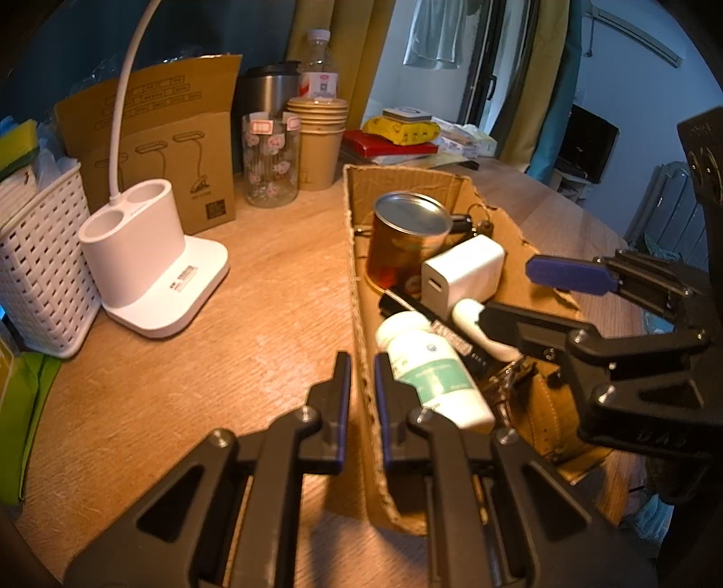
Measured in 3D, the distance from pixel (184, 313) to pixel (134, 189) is 12 centimetres.
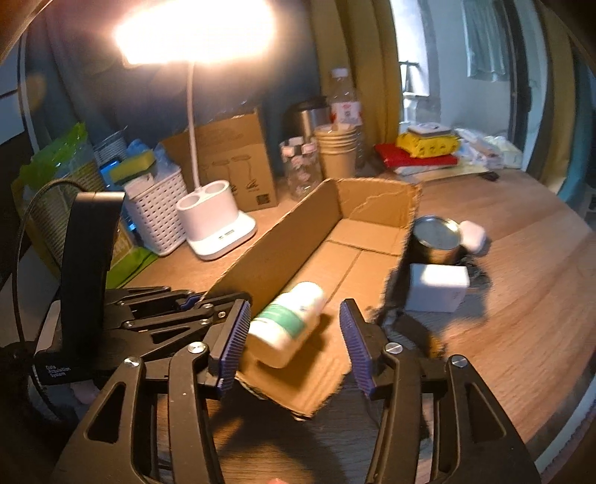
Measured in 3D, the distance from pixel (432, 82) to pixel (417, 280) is 239 centimetres.
